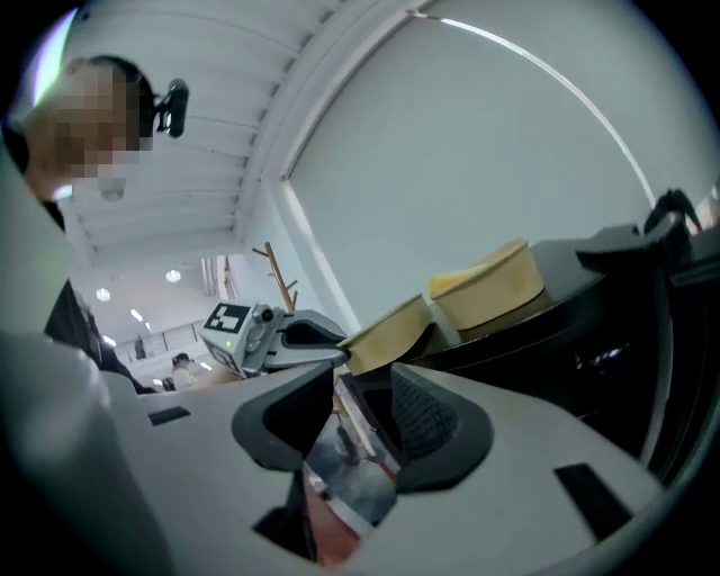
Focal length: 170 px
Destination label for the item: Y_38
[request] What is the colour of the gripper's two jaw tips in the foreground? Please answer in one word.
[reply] Black
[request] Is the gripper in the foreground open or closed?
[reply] It is open.
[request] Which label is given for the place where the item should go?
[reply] The item should go to the place labelled Y_38.
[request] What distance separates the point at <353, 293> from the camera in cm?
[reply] 112.0 centimeters
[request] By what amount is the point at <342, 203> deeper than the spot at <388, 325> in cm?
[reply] 83.4 centimeters
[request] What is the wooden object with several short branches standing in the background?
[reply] It appears to be a wooden coat rack.
